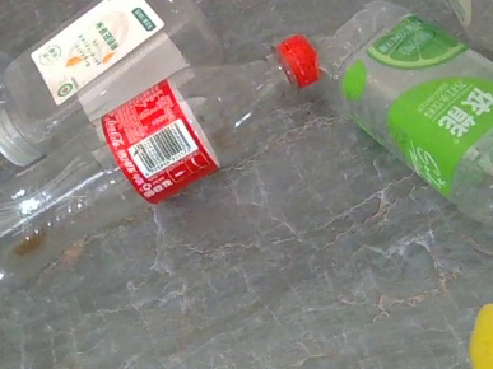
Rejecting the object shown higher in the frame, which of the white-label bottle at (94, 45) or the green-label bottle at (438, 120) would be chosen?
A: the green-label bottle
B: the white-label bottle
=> A
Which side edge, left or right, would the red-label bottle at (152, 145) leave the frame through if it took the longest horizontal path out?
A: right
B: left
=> A
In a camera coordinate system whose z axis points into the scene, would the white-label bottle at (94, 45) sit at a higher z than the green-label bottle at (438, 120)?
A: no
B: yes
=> B
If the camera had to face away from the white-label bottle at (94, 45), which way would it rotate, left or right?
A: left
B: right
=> B
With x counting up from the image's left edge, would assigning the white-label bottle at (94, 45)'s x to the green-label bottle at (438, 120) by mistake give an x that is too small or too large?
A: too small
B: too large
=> A
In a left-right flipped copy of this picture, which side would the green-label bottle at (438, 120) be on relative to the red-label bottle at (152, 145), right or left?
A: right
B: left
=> B
